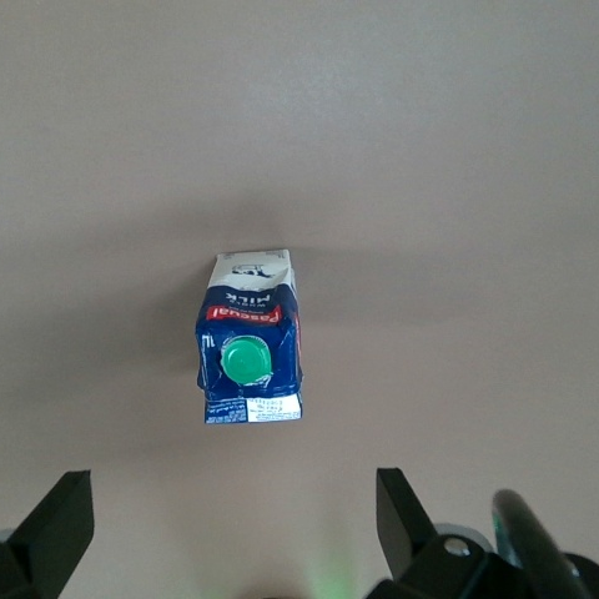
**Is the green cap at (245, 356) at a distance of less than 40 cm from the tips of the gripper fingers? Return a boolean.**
True

